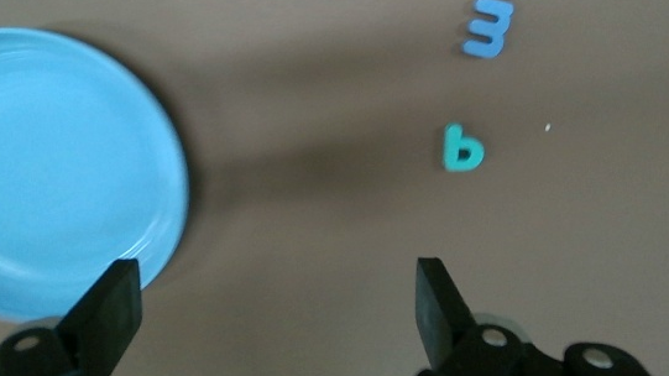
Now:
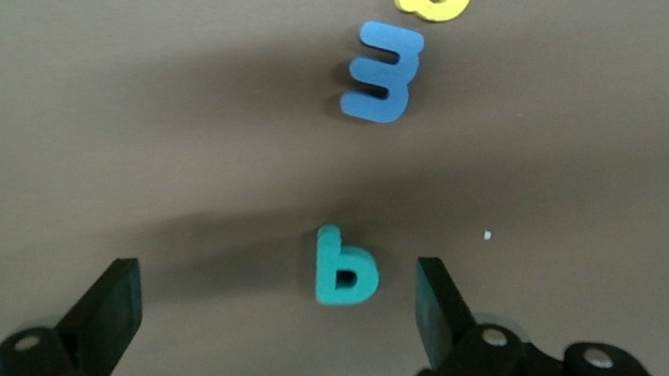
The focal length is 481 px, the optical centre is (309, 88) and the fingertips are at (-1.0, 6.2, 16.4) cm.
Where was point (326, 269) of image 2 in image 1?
[451, 149]
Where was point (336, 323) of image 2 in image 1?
[458, 181]
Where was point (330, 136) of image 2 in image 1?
[456, 67]
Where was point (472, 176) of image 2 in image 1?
[540, 90]
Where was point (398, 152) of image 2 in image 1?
[496, 76]
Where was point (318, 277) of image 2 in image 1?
[445, 155]
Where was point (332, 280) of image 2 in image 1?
[455, 155]
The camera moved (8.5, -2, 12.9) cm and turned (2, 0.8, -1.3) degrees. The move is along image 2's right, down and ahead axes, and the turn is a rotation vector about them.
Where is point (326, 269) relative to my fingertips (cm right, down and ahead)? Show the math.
In image 1: (451, 149)
Lens distortion: small
With the camera's turn undone = (451, 149) rotated by (-2, -0.8, 1.3) degrees = (443, 169)
Parallax in x = 443 − 326 = 117 px
Pixels from centre = 443 − 309 = 134 px
Depth = (focal length × move right − pixels from centre × move ahead) ÷ parallax = (481 × 8.5 − 134 × 12.9) ÷ 117 = (4088.5 − 1728.6) ÷ 117 = 2359.9 ÷ 117 = 20.2 cm
Right of the camera = (x − centre x) × depth ÷ focal length = (326 − 309) × 20.2 ÷ 481 = 0.7 cm
Down from the camera = (y − centre y) × depth ÷ focal length = (269 − 88) × 20.2 ÷ 481 = 7.6 cm
From the fingertips = (right, down, depth) − fingertips = (0.7, 7.6, 20.2) − (-1.0, 6.2, 16.4) = (1.7, 1.4, 3.8) cm
If I closed now, would that point be between the fingertips? no
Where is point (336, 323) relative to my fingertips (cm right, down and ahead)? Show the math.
In image 1: (458, 181)
Lens distortion: small
With the camera's turn undone = (458, 181) rotated by (-2, -0.8, 1.3) degrees = (449, 201)
Parallax in y = 201 − 323 = -122 px
Pixels from centre = 201 − 88 = 113 px
Depth = (focal length × move down − pixels from centre × move ahead) ÷ parallax = (481 × (-2) − 113 × 12.9) ÷ (-122) = (-962 − 1457.7) ÷ (-122) = -2419.7 ÷ (-122) = 19.8 cm
Right of the camera = (x − centre x) × depth ÷ focal length = (336 − 309) × 19.8 ÷ 481 = 1.1 cm
Down from the camera = (y − centre y) × depth ÷ focal length = (323 − 88) × 19.8 ÷ 481 = 9.7 cm
From the fingertips = (right, down, depth) − fingertips = (1.1, 9.7, 19.8) − (-1.0, 6.2, 16.4) = (2.1, 3.5, 3.4) cm
If I closed now, would that point be between the fingertips? no
